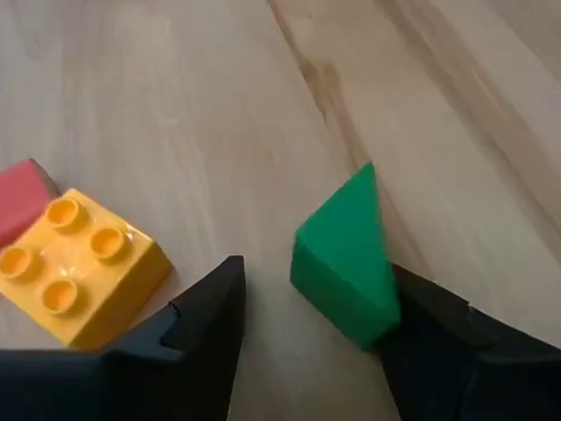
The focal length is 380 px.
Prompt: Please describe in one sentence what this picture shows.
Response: Two black gripper fingers are positioned over a wooden surface on which a green block, a yellow studded toy brick and part of a red object can be seen.

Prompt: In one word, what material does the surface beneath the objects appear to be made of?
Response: Wood

Prompt: the yellow block @ (78, 268), width
Give it in millimeters.
Response: approximately 37mm

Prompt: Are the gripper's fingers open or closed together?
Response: Open, with a gap between

